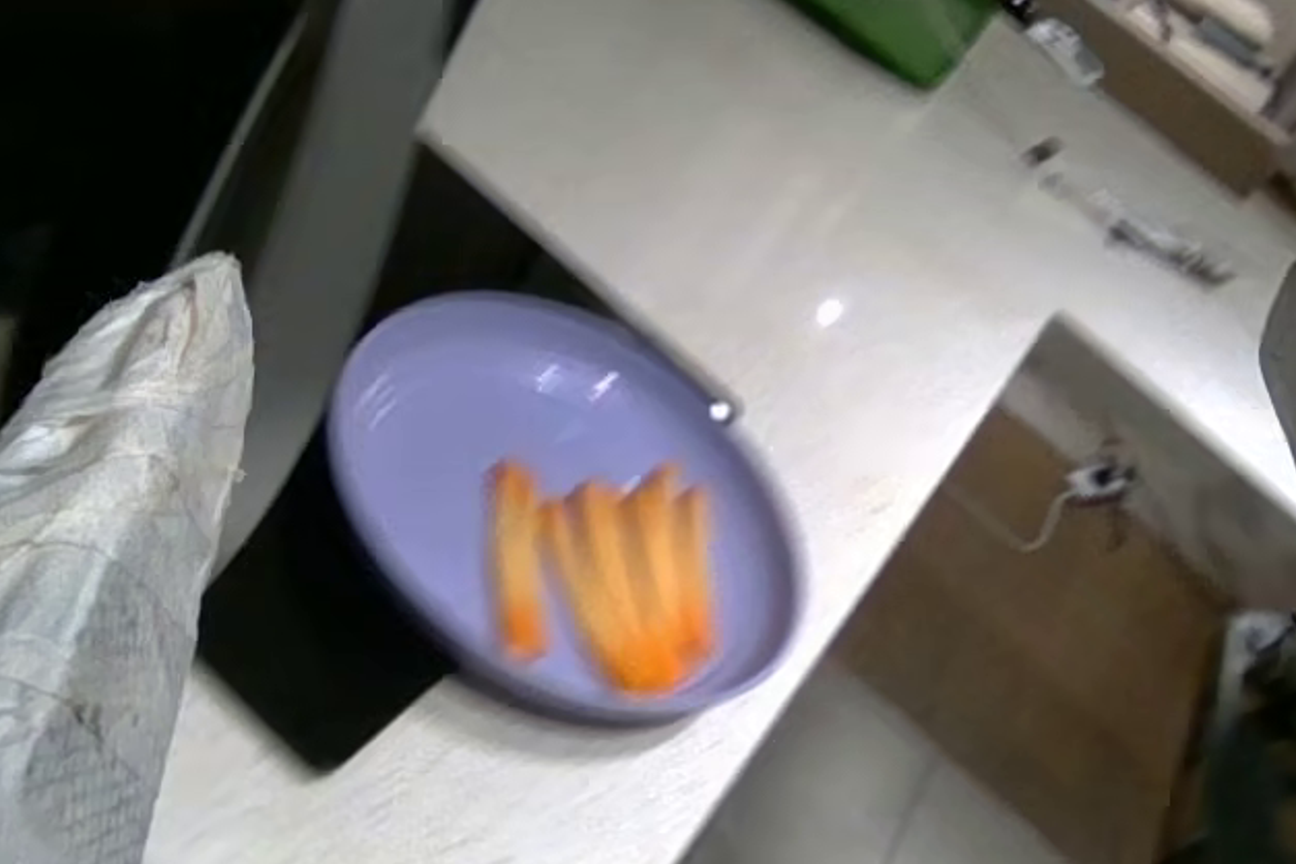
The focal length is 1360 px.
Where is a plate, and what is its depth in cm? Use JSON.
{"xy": [488, 377], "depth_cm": 55.2}
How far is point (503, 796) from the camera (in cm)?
43.5
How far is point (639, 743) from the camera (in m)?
0.479
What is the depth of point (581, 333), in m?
0.586
